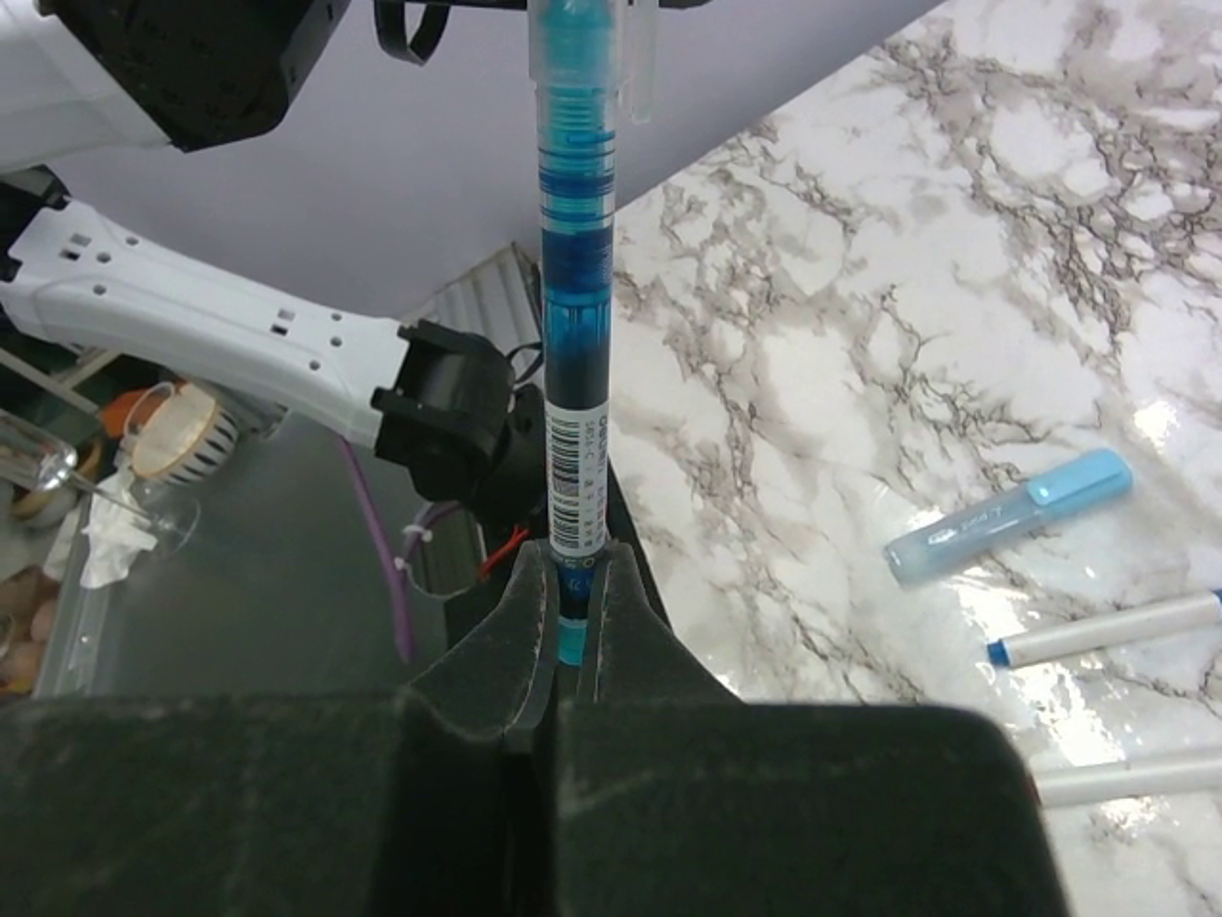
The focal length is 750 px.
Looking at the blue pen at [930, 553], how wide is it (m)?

0.023 m wide.

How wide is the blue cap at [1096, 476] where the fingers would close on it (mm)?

Somewhere near 22 mm.

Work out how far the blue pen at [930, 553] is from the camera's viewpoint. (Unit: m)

It's about 0.376 m away.

